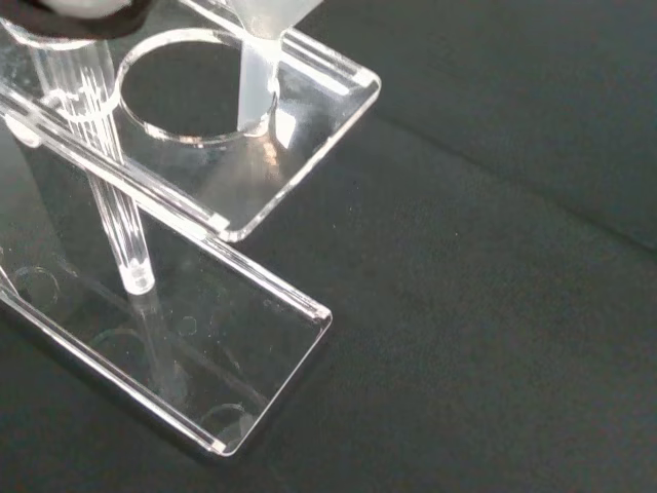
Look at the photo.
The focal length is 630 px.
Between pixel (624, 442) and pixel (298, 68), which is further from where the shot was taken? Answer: pixel (624, 442)
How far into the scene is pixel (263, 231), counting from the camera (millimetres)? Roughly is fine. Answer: about 385 millimeters
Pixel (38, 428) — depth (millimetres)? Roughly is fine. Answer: about 307 millimeters
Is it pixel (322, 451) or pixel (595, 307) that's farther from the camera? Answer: pixel (595, 307)
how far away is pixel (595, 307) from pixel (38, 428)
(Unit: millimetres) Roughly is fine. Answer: about 316 millimeters
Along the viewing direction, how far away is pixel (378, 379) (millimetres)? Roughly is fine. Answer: about 342 millimeters
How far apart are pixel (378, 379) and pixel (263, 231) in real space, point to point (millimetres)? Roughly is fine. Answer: about 115 millimeters
